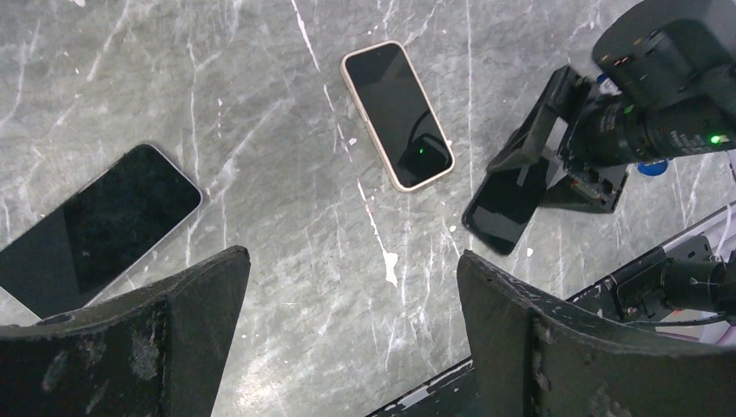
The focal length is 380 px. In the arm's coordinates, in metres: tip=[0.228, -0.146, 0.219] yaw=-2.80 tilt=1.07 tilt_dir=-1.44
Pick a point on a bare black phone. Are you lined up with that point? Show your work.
Bare black phone: at (93, 238)
Going straight down, the gripper lands at: (281, 260)
Error right in the picture ≈ -0.147 m
Error up in the picture ≈ 0.015 m
Picture right, in the arm's axes = (cos(yaw), sin(yaw)) = (cos(-2.80), sin(-2.80)) = (-0.942, -0.335)
Picture up, in the arm's axes = (-sin(yaw), cos(yaw)) = (0.335, -0.942)
Move = error right · picture right + error up · picture up = -0.147 · (-0.942, -0.335) + 0.015 · (0.335, -0.942) = (0.143, 0.035) m
Target = tip + move = (0.228, -0.146) + (0.143, 0.035) = (0.371, -0.111) m
Distance to move = √(0.143² + 0.035²) = 0.147 m
Lined up (within 0.02 m)? 0.147 ≥ 0.02, so no
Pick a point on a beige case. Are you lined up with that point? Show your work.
Beige case: at (344, 69)
Going straight down, the gripper lands at: (281, 260)
Error right in the picture ≈ 0.051 m
Error up in the picture ≈ 0.189 m
Picture right, in the arm's axes = (cos(yaw), sin(yaw)) = (cos(-2.80), sin(-2.80)) = (-0.942, -0.335)
Picture up, in the arm's axes = (-sin(yaw), cos(yaw)) = (0.335, -0.942)
Move = error right · picture right + error up · picture up = 0.051 · (-0.942, -0.335) + 0.189 · (0.335, -0.942) = (0.015, -0.195) m
Target = tip + move = (0.228, -0.146) + (0.015, -0.195) = (0.243, -0.341) m
Distance to move = √(0.015² + (-0.195)²) = 0.196 m
Lined up (within 0.02 m)? 0.196 ≥ 0.02, so no
